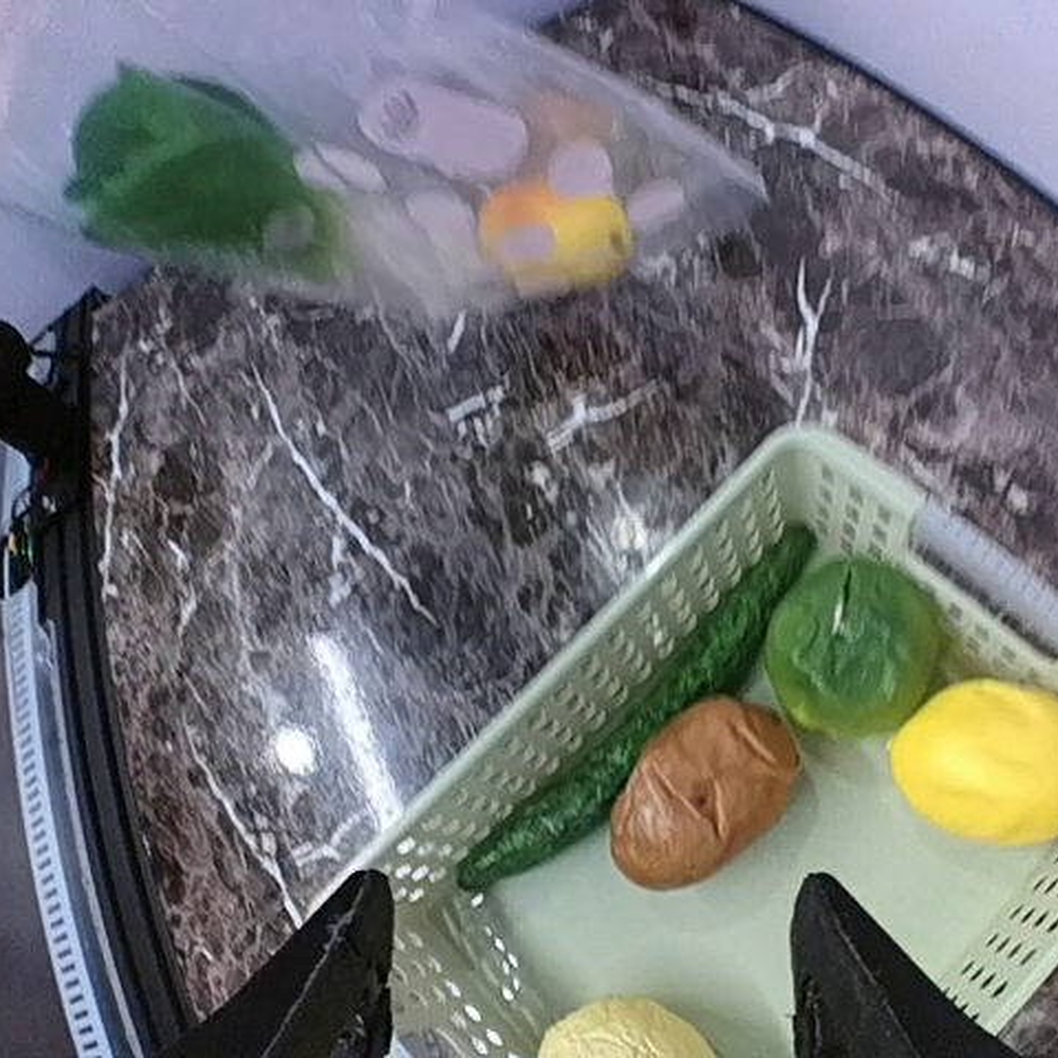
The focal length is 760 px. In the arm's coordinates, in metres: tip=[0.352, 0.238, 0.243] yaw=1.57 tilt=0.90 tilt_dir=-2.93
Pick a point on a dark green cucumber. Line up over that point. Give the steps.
Dark green cucumber: pixel (715, 660)
Spot straight below the gripper: (724, 871)
Gap right in the image ≈ -0.003 m
Gap up in the image ≈ 0.090 m
Image right, in the arm's axes = (cos(yaw), sin(yaw)) = (cos(1.57), sin(1.57)) = (0.001, 1.000)
Image up, in the arm's axes = (-sin(yaw), cos(yaw)) = (-1.000, 0.001)
Move = gap right * image right + gap up * image up = -0.003 * (0.001, 1.000) + 0.090 * (-1.000, 0.001) = (-0.090, -0.003) m
Target = tip + move = (0.352, 0.238) + (-0.090, -0.003) = (0.262, 0.235) m
Distance to move = sqrt((-0.090)^2 + (-0.003)^2) = 0.090 m
Already lined up (within 0.02 m)? 0.090 >= 0.02, so no
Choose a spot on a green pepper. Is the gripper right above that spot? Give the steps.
Green pepper: pixel (858, 629)
Spot straight below the gripper: (724, 871)
Gap right in the image ≈ 0.058 m
Gap up in the image ≈ 0.090 m
Image right, in the arm's axes = (cos(yaw), sin(yaw)) = (cos(1.57), sin(1.57)) = (0.001, 1.000)
Image up, in the arm's axes = (-sin(yaw), cos(yaw)) = (-1.000, 0.001)
Move = gap right * image right + gap up * image up = 0.058 * (0.001, 1.000) + 0.090 * (-1.000, 0.001) = (-0.090, 0.058) m
Target = tip + move = (0.352, 0.238) + (-0.090, 0.058) = (0.262, 0.296) m
Distance to move = sqrt((-0.090)^2 + 0.058^2) = 0.107 m
Lined up (within 0.02 m)? 0.107 >= 0.02, so no
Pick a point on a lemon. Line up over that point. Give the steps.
Lemon: pixel (999, 761)
Spot straight below the gripper: (724, 871)
Gap right in the image ≈ 0.106 m
Gap up in the image ≈ 0.031 m
Image right, in the arm's axes = (cos(yaw), sin(yaw)) = (cos(1.57), sin(1.57)) = (0.001, 1.000)
Image up, in the arm's axes = (-sin(yaw), cos(yaw)) = (-1.000, 0.001)
Move = gap right * image right + gap up * image up = 0.106 * (0.001, 1.000) + 0.031 * (-1.000, 0.001) = (-0.031, 0.106) m
Target = tip + move = (0.352, 0.238) + (-0.031, 0.106) = (0.321, 0.344) m
Distance to move = sqrt((-0.031)^2 + 0.106^2) = 0.110 m
Already lined up (within 0.02 m)? 0.110 >= 0.02, so no
